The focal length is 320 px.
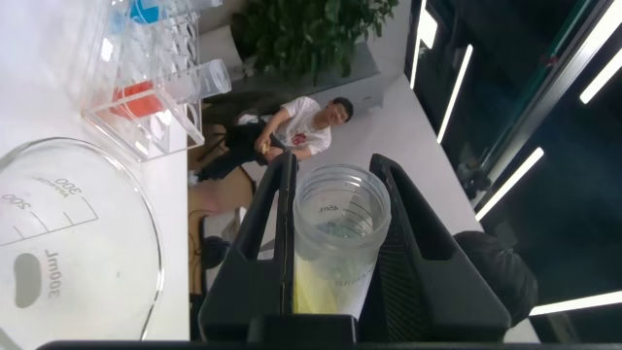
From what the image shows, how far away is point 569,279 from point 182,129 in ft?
15.92

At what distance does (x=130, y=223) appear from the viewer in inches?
5.77

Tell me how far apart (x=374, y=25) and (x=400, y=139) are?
122.6 cm

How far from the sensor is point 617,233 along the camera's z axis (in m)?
3.13

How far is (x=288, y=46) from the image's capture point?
275.8 centimetres

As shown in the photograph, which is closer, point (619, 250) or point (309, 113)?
point (309, 113)

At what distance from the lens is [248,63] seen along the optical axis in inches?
124.36

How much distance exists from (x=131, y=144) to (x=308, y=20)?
2.66m

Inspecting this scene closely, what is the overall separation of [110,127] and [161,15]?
0.16m

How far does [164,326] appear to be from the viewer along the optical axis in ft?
0.97

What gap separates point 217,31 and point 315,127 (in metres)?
1.37

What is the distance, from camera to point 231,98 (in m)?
2.41

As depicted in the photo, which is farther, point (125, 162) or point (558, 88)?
point (558, 88)

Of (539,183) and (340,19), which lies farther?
(539,183)

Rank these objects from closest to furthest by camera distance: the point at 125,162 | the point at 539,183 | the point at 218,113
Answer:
1. the point at 125,162
2. the point at 218,113
3. the point at 539,183

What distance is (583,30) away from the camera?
2.49m

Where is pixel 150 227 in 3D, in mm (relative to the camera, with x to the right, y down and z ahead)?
(-75, 24, 149)

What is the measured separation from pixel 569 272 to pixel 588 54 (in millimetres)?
2568

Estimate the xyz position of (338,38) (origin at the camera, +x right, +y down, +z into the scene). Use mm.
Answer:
(278, -1290, 2900)

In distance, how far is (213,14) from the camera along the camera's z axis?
9.401ft

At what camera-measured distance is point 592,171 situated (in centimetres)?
319.5

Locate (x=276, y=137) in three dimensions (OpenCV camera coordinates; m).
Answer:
(-0.239, -0.305, 2.361)

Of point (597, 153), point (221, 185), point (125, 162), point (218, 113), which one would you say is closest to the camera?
point (125, 162)
